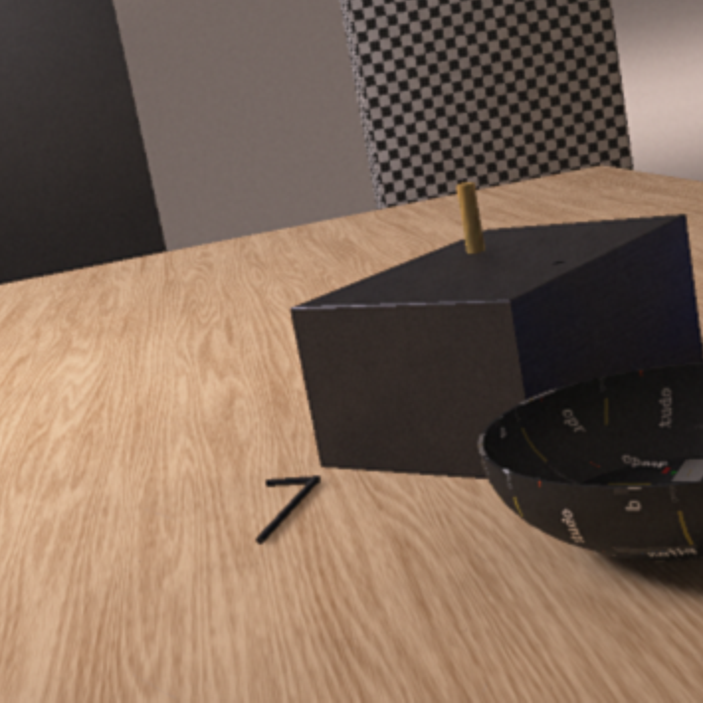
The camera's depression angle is 12°.
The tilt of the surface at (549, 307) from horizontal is 90°.
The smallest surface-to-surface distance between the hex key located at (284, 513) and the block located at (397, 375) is 1.5 centimetres.
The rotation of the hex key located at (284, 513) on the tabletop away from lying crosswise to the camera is 72°.
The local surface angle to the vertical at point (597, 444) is 44°.
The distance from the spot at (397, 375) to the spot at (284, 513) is 7.2 centimetres.
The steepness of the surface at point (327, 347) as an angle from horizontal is 90°.
